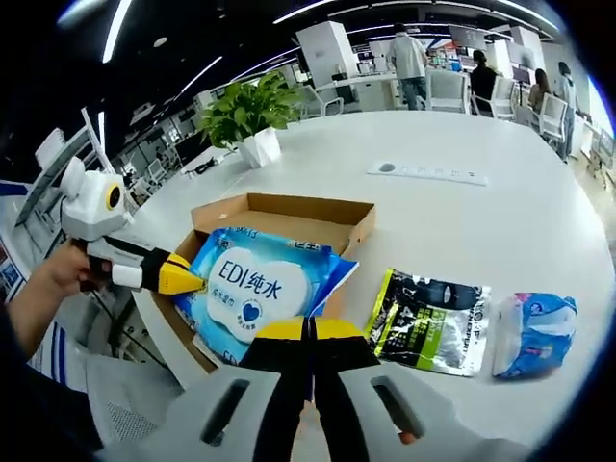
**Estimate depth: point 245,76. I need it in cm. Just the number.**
499.5

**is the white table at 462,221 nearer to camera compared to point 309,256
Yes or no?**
No

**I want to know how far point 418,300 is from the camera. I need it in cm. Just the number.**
21.8

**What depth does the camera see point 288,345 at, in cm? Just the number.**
7.7

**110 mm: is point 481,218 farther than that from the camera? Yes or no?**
Yes

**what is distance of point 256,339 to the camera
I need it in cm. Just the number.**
8.1

